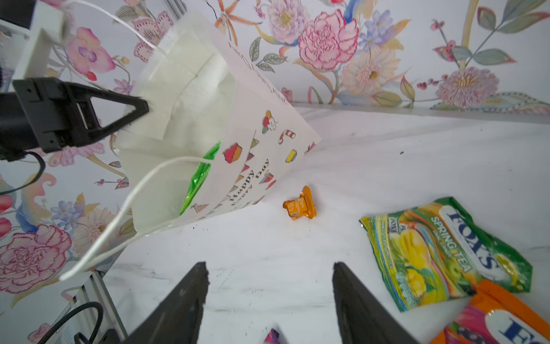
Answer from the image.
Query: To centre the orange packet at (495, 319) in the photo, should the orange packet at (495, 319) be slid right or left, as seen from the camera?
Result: left
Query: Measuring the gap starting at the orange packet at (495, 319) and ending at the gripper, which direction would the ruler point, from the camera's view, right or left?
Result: left
